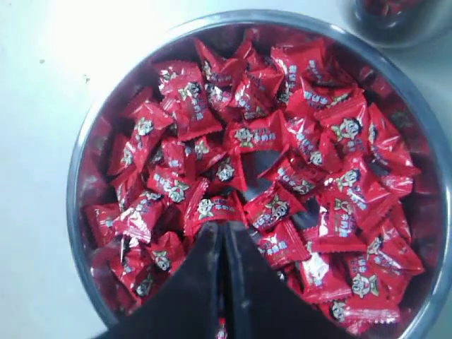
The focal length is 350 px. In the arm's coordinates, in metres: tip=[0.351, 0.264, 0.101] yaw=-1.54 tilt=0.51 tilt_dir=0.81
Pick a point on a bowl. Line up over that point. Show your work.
Bowl: at (427, 206)
Spot straight below the gripper: (280, 207)
Error right in the picture ≈ 0.078 m
Error up in the picture ≈ 0.007 m
Picture right, in the arm's axes = (cos(yaw), sin(yaw)) = (cos(-1.54), sin(-1.54)) = (0.031, -1.000)
Picture up, in the arm's axes = (-sin(yaw), cos(yaw)) = (1.000, 0.031)
Move = error right · picture right + error up · picture up = 0.078 · (0.031, -1.000) + 0.007 · (1.000, 0.031) = (0.009, -0.078) m
Goal = tip + move = (0.351, 0.264) + (0.009, -0.078) = (0.360, 0.186) m
Length of the move = √(0.009² + (-0.078)²) = 0.079 m
Lined up before the move (within 0.02 m)? 0.079 ≥ 0.02, so no
